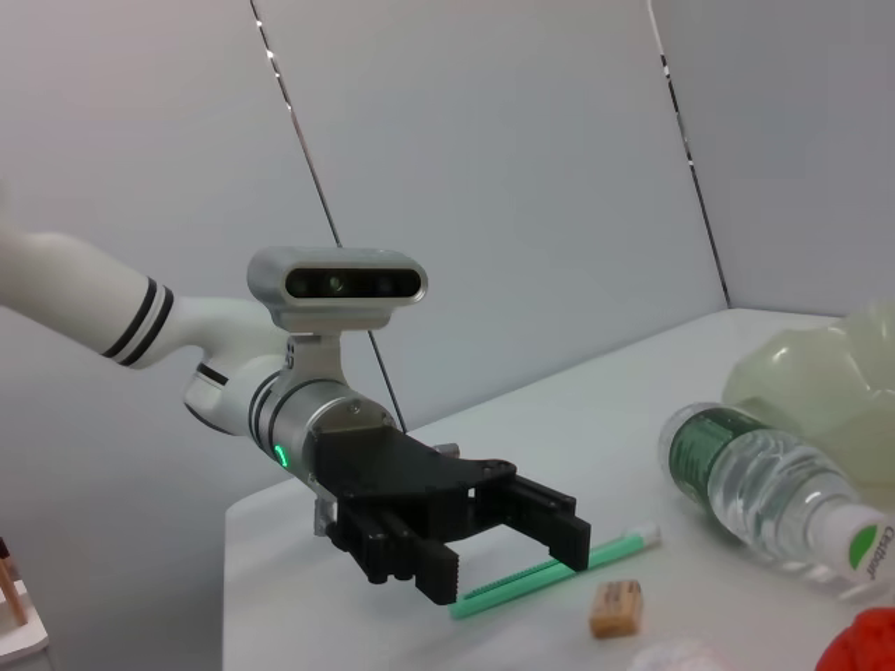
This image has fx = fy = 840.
Hey, how wide's the tan eraser at x=616, y=608? Report lengths in inches. Round it.
approx. 1 in

How far off is the tan eraser at x=616, y=608 from the bottle at x=769, y=482? Report lengths in inches. Round it.
approx. 4 in

